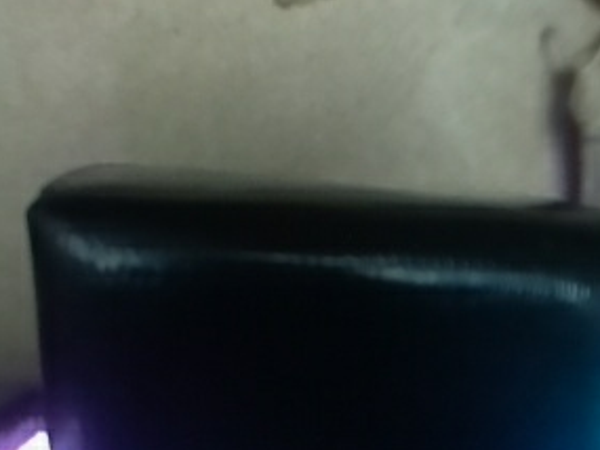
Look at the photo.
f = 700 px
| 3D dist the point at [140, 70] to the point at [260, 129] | 12 mm |
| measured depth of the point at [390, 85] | 62 mm |
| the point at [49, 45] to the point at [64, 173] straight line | 11 mm |
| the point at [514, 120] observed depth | 64 mm |
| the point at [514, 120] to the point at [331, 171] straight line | 18 mm |
